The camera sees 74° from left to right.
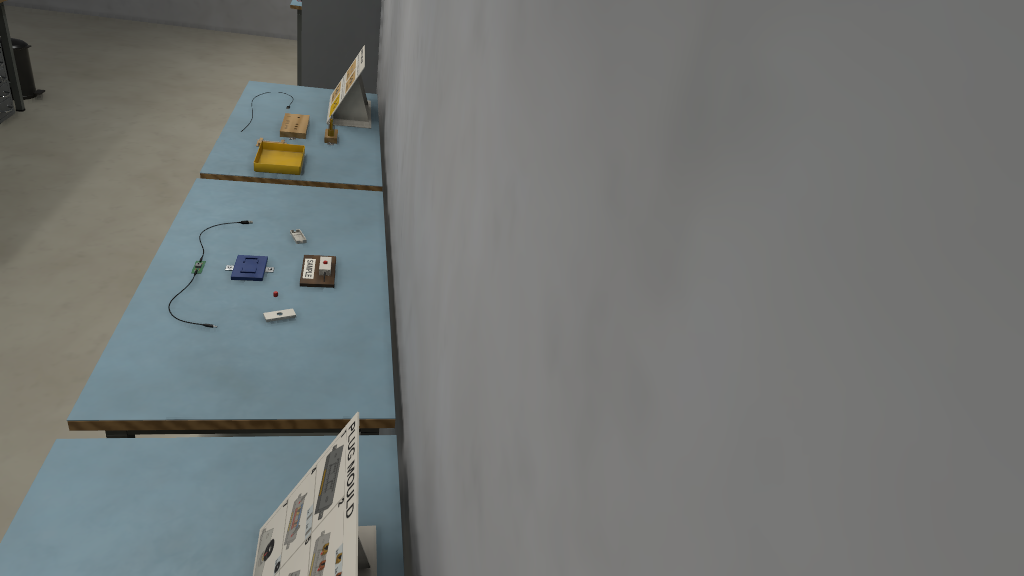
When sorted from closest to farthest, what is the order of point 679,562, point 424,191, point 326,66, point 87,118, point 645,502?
1. point 679,562
2. point 645,502
3. point 424,191
4. point 326,66
5. point 87,118

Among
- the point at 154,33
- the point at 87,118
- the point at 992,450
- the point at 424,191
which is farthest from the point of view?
the point at 154,33

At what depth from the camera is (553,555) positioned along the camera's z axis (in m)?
0.421

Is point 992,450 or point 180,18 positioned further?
point 180,18

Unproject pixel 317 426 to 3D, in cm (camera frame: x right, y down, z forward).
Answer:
(-40.4, 28.8, 141.1)

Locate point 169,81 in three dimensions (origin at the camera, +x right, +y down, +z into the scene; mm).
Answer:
(-2861, -1725, 5669)

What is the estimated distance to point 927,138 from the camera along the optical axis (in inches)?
6.27

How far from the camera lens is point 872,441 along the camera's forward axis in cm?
17.2

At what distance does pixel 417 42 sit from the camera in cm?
151.8

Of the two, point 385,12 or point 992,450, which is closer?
point 992,450

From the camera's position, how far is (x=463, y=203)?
81.1cm

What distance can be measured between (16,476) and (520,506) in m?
2.271

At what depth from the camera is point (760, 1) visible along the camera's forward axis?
228 mm

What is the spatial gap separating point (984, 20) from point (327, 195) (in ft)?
7.638

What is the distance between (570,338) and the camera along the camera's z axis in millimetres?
406

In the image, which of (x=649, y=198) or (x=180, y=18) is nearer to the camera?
(x=649, y=198)

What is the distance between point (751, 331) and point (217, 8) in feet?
27.461

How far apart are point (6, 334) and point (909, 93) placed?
10.698 feet

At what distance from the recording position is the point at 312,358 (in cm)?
156.6

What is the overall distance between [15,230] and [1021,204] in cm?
407.9

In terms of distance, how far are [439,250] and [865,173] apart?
854mm

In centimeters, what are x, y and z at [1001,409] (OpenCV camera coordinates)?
(10.0, 2.5, 13.9)

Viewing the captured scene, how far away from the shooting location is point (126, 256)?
10.756ft
